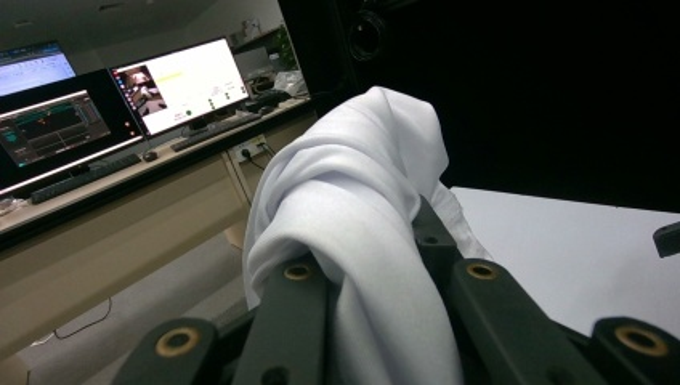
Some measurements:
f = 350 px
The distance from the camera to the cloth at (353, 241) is 7.3 centimeters.
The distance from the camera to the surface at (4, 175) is 147.0 centimeters.
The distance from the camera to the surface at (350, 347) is 6.7 centimeters.
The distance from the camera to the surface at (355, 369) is 6.6 centimeters.
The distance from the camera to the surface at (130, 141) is 174.3 centimeters.
